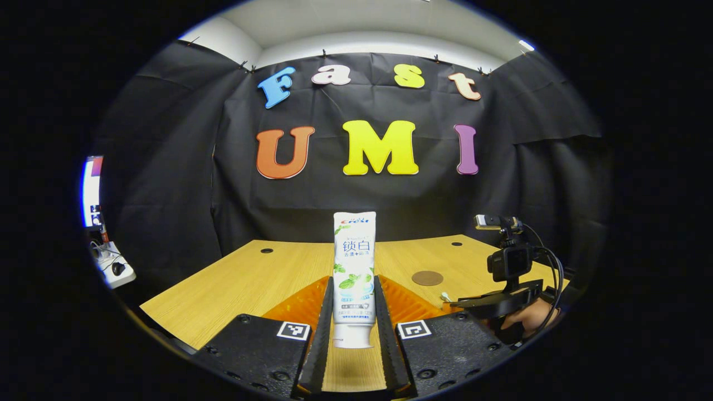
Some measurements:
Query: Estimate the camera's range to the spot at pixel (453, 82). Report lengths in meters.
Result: I'd estimate 0.723 m.
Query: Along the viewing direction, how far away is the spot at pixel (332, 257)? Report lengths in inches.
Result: Estimated at 23.9 in.
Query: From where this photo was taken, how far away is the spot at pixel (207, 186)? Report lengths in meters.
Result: It's about 0.648 m away.
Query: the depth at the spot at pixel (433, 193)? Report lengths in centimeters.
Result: It's 77.7 cm away.
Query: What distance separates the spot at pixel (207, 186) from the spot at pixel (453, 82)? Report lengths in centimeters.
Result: 153.2 cm
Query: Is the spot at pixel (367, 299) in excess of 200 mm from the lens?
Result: no
